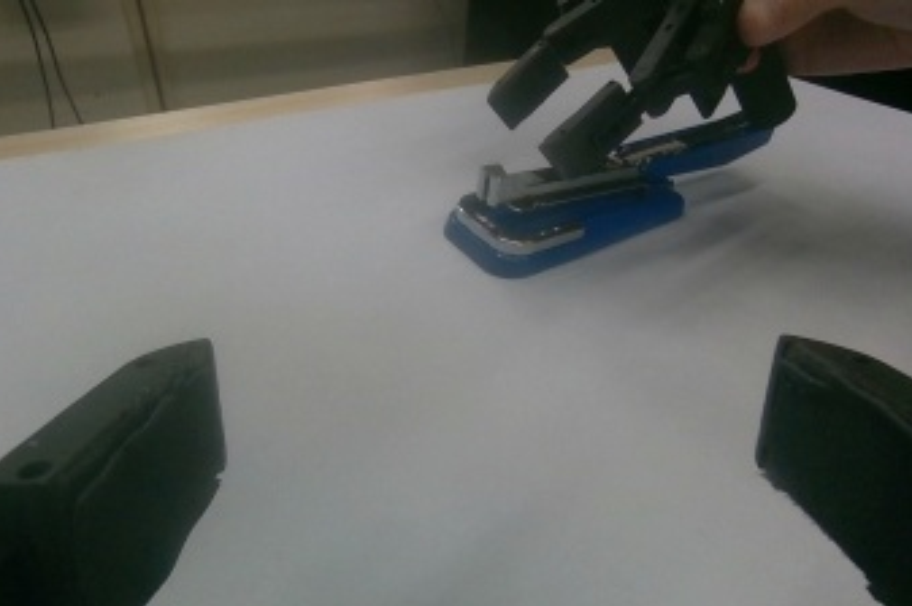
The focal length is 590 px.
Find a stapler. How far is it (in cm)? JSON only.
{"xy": [548, 215], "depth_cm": 28.1}
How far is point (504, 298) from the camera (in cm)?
25.8
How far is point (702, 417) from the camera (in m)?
0.211
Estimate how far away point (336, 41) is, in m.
1.524
